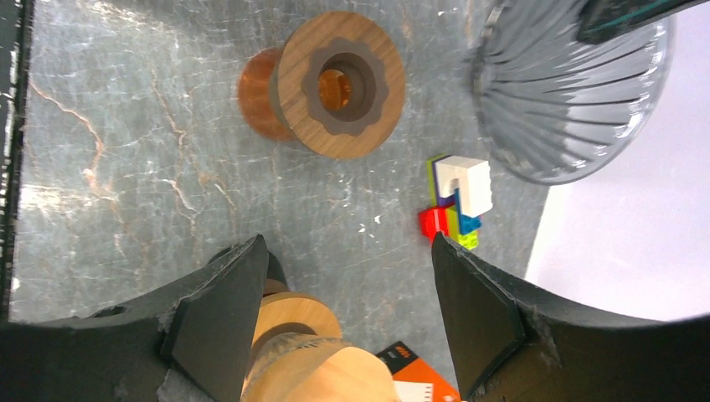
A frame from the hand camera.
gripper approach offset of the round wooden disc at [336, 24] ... 16.2 cm.
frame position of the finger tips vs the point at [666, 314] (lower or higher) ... Higher.
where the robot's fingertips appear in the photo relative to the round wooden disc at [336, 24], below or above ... Below.
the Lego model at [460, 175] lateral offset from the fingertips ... 13.2 cm to the right.
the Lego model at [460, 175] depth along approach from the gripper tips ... 22.2 cm.
